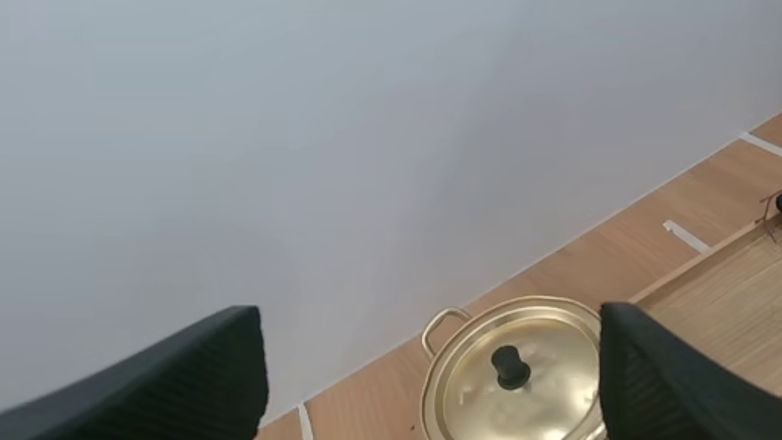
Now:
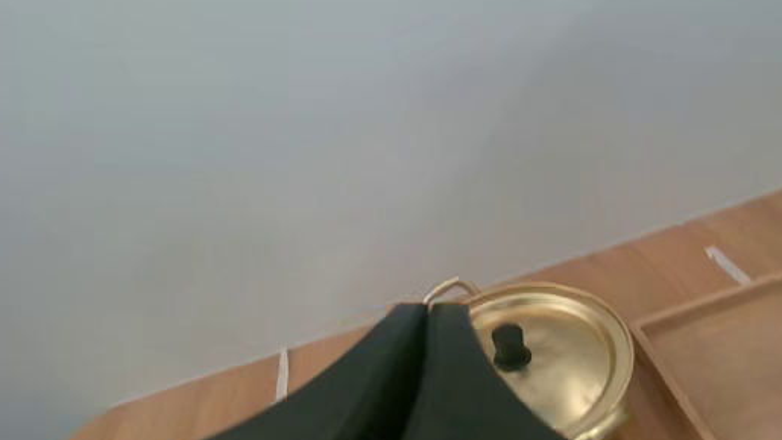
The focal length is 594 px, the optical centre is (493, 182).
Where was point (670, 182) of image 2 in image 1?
[619, 169]
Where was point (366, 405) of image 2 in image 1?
on the gripper
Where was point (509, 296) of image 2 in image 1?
[496, 315]
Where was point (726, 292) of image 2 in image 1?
[690, 263]
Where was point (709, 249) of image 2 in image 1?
[667, 223]
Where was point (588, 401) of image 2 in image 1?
[588, 399]
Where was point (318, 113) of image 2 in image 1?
[284, 187]
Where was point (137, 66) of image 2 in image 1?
[104, 186]
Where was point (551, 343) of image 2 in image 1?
[545, 352]
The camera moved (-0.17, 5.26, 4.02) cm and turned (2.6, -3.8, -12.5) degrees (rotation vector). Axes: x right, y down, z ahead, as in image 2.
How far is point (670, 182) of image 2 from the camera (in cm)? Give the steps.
Same point in image 1: (619, 169)
Lens distortion: small
With the camera's turn undone = (619, 169) rotated by (-2.6, 3.8, 12.5) degrees = (658, 228)
Parallax in y = 228 - 182 = 46 px
Pixels from centre = 228 - 182 = 46 px
Depth = (focal length * move down - pixels from centre * move ahead) / parallax = (594 * 5.26 - 46 * 4.02) / 46 = (3124.44 - 184.92) / 46 = 2939.52 / 46 = 63.9 cm
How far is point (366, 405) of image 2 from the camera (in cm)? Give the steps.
Same point in image 1: it moves with the camera, so can't triangulate
Estimated depth ~ 7.6 cm
